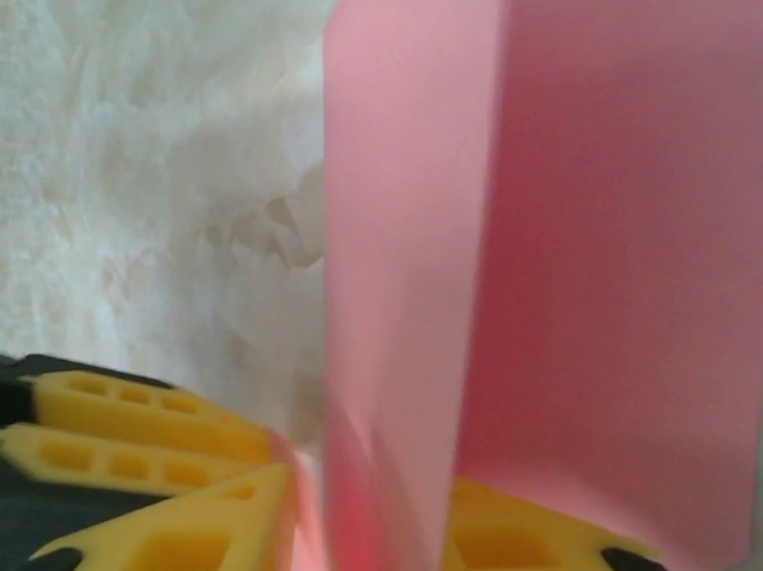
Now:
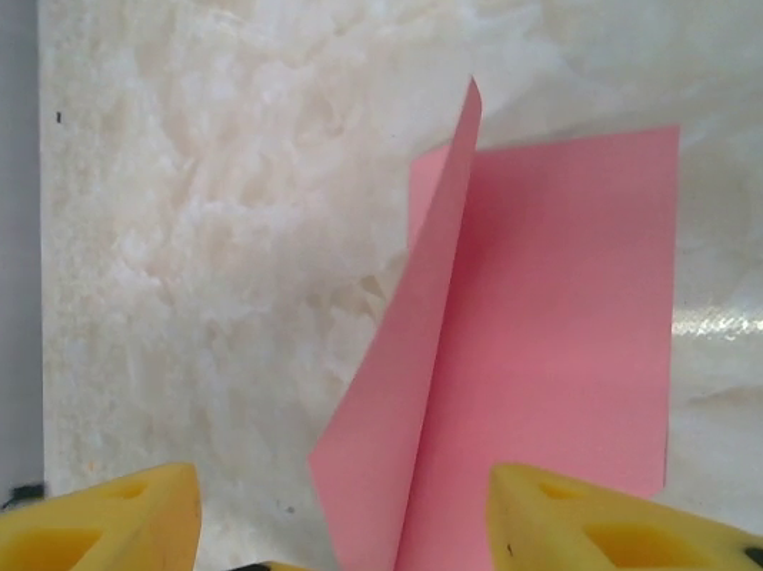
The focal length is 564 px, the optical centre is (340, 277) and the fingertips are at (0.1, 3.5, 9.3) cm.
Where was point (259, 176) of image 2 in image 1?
[149, 62]
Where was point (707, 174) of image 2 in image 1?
out of view
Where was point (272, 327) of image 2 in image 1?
[168, 269]
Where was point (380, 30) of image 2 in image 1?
out of view
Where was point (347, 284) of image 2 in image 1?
[252, 211]
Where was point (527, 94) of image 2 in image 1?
out of view
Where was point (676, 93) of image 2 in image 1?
out of view
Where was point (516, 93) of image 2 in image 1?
out of view
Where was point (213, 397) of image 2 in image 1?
[113, 356]
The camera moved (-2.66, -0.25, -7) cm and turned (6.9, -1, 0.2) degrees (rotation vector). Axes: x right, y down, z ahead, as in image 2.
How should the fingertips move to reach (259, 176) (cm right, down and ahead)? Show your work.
Same point in image 1: (149, 62)
Lens distortion: small
Corrected for the turn = (149, 62) rotated by (-6.9, 1, -0.2) degrees = (166, 138)
Parallax in x = 166 - 259 = -93 px
Pixels from centre = 166 - 340 = -174 px
Depth = (focal length · move right - pixels from centre · move ahead) / parallax = (564 · (-2.66) - (-174) · (-7)) / (-93) = (-1500.24 - 1218) / (-93) = -2718.24 / (-93) = 29.2 cm
Right of the camera = (x - centre x) · depth / focal length = (259 - 340) · 29.2 / 564 = -4.2 cm
Down from the camera = (y - centre y) · depth / focal length = (176 - 277) · 29.2 / 564 = -5.2 cm
From the fingertips = (right, down, depth) - fingertips = (-4.2, -5.2, 29.2) - (0.1, 3.5, 9.3) = (-4.3, -8.7, 19.9) cm
If I closed now, would that point be between the fingertips? no
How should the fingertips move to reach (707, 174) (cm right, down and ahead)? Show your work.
Same point in image 1: out of view, so can't triangulate
Depth by eye ≈ 14.1 cm
Right of the camera = (x - centre x) · depth / focal length = (707 - 340) · 14.1 / 564 = 9.2 cm
Down from the camera = (y - centre y) · depth / focal length = (174 - 277) · 14.1 / 564 = -2.6 cm
From the fingertips = (right, down, depth) - fingertips = (9.2, -2.6, 14.1) - (0.1, 3.5, 9.3) = (9.1, -6.1, 4.8) cm
If I closed now, would that point be between the fingertips? no
